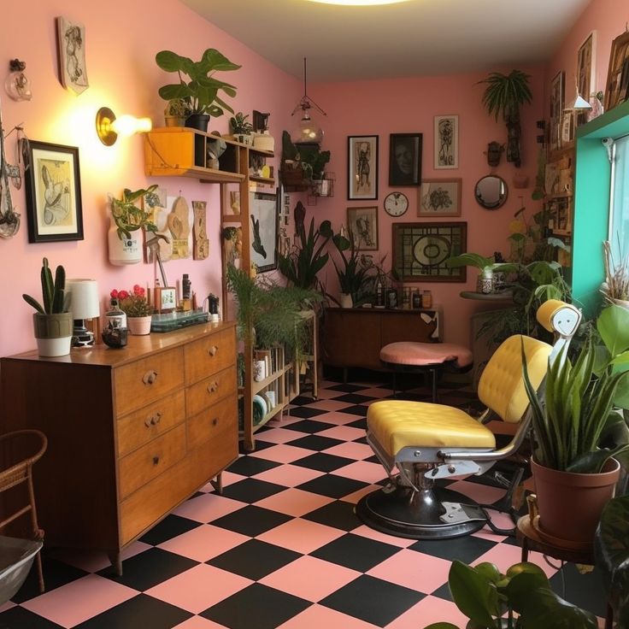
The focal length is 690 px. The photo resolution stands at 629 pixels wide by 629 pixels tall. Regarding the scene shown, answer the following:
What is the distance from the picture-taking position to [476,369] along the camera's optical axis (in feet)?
20.3

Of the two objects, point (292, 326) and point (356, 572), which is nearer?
point (356, 572)

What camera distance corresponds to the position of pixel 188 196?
444cm

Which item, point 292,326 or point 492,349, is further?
point 492,349

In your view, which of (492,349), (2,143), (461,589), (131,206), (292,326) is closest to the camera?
(461,589)

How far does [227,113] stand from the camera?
5.02 m

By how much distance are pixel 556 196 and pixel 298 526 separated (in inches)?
124

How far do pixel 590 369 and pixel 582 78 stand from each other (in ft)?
10.4

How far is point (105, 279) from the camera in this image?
3.60 m

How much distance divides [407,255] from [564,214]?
1995mm

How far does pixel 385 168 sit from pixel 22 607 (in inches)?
197

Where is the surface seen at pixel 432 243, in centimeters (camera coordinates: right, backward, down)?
(112, -658, -67)

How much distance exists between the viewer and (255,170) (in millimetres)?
5012

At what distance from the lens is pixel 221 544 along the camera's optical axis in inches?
129

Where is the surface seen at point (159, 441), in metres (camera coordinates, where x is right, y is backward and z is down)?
(-0.71, -3.18, 0.58)

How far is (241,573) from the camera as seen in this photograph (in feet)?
9.84

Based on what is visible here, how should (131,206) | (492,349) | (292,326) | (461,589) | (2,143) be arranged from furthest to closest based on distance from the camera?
(492,349) > (292,326) > (131,206) > (2,143) > (461,589)

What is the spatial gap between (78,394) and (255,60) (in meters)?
3.61

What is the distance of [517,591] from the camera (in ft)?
5.01

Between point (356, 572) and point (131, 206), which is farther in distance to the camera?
point (131, 206)

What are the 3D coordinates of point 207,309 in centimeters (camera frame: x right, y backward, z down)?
(-73, -473, -3)

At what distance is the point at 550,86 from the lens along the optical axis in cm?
579

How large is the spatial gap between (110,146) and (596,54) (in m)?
2.88
